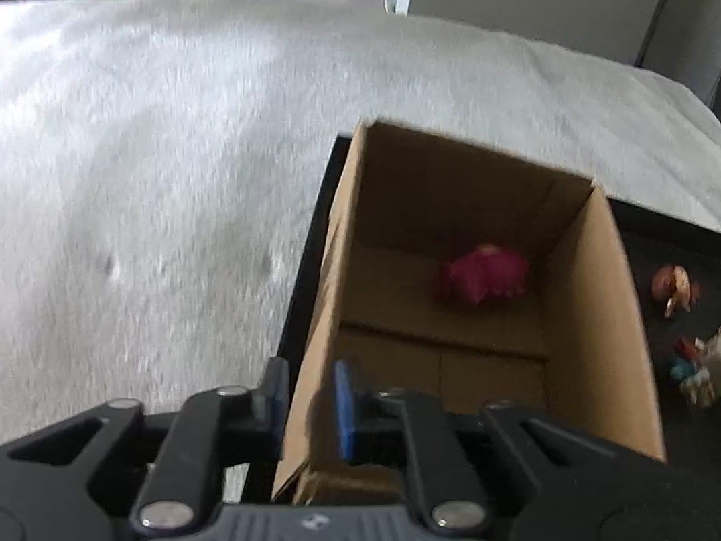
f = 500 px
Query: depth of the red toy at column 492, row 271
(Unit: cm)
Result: 29.9 centimeters.
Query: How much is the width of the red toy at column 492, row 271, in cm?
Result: 3.2 centimeters.
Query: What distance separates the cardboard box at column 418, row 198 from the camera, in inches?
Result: 12.1 inches.
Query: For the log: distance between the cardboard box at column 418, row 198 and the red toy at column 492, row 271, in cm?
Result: 6.6 centimeters.
